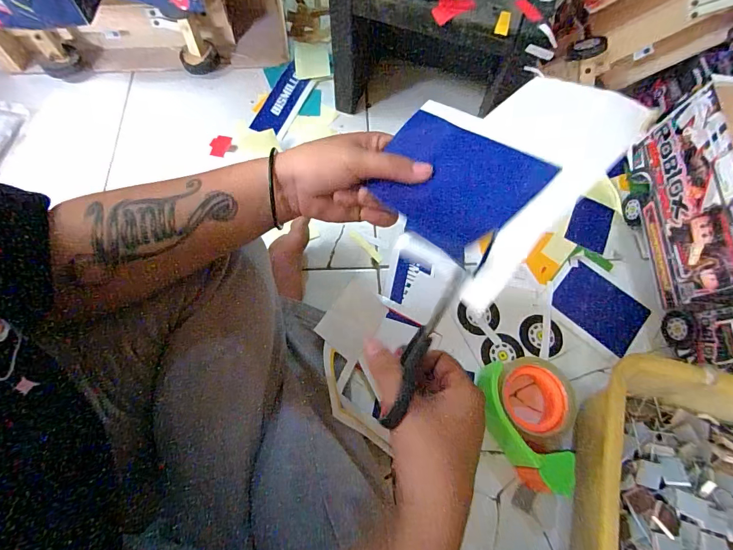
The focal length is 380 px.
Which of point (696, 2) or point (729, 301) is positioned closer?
point (729, 301)

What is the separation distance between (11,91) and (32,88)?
3.0 cm

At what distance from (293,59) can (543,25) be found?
42.3 cm

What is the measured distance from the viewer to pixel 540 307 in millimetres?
529

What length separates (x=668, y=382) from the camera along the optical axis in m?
0.392

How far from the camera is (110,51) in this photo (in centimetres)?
65.3

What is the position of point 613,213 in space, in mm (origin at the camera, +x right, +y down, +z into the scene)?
(388, -96, 593)

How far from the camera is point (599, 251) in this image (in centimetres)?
58.0

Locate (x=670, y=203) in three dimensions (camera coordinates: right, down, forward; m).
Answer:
(0.393, -0.092, 0.489)

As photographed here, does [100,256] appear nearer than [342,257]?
Yes

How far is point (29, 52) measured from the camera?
0.648 m

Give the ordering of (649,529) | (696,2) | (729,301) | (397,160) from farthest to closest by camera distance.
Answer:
1. (696,2)
2. (729,301)
3. (649,529)
4. (397,160)

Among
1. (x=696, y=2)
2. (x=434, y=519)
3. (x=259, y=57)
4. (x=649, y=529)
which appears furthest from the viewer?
(x=259, y=57)

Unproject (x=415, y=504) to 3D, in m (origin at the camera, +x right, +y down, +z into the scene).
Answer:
(0.028, 0.132, 0.217)

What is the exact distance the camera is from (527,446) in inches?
16.21

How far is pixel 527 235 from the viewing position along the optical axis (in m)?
0.214

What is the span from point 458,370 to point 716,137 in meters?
0.436

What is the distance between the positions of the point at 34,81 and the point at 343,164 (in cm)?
67.9

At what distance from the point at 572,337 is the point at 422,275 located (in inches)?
8.63

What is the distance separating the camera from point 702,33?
1.783ft

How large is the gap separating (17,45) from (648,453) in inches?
42.53

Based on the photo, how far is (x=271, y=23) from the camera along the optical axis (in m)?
0.696

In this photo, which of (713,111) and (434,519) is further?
(713,111)
